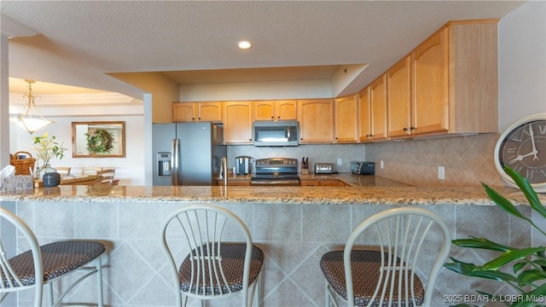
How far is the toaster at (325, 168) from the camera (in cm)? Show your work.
Edges: (314, 168), (333, 168)
Actual span ≈ 29.6 cm
Span in pixels = 333 - 314 = 19 px
Focal length ≈ 240 px
Distance = focal length × actual span / span in pixels = 240 × 29.6 / 19 = 373.9 cm
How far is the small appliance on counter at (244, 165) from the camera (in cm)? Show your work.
Edges: (243, 155), (243, 175)
Actual span ≈ 30.7 cm
Span in pixels = 175 - 155 = 20 px
Distance = focal length × actual span / span in pixels = 240 × 30.7 / 20 = 368.4 cm
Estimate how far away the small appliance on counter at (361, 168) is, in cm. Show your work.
Edges: (350, 167), (374, 168)
Actual span ≈ 35.7 cm
Span in pixels = √((374 - 350)² + (168 - 167)²) = 24 px
Distance = focal length × actual span / span in pixels = 240 × 35.7 / 24 = 357.0 cm
